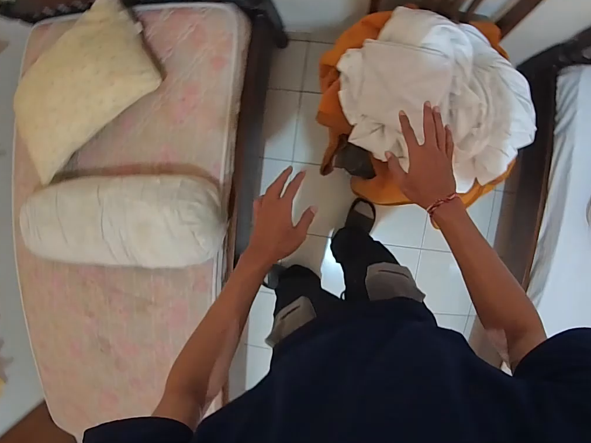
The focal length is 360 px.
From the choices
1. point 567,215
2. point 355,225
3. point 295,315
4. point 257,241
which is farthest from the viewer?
point 355,225

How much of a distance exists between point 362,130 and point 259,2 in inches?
19.69

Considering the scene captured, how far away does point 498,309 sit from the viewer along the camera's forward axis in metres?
0.438

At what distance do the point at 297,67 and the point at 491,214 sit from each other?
1.060m

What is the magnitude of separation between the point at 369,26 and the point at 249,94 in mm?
436

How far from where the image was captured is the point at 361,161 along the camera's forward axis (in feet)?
3.329

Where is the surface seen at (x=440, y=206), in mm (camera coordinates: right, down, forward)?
(222, -20, 522)

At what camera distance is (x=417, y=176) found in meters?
0.545

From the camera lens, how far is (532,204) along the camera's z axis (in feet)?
3.410

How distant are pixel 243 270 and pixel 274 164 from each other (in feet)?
3.463

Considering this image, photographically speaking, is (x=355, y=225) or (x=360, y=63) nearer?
(x=360, y=63)

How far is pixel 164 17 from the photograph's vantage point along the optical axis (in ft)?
3.111

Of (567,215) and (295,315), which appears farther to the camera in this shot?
(567,215)

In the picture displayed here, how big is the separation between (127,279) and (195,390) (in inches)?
33.06

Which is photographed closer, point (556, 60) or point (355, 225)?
point (556, 60)

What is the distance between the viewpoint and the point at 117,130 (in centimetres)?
106.7

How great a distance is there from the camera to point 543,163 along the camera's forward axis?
977 millimetres

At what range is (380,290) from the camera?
0.678 metres

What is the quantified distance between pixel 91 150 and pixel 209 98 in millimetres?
491

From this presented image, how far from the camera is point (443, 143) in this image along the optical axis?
547mm

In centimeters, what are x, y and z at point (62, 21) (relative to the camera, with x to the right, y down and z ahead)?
(-93.3, -74.3, 102.0)

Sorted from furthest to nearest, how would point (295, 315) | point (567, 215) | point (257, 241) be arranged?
point (567, 215), point (295, 315), point (257, 241)

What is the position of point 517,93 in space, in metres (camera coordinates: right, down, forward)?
(0.593, -0.336, 0.784)
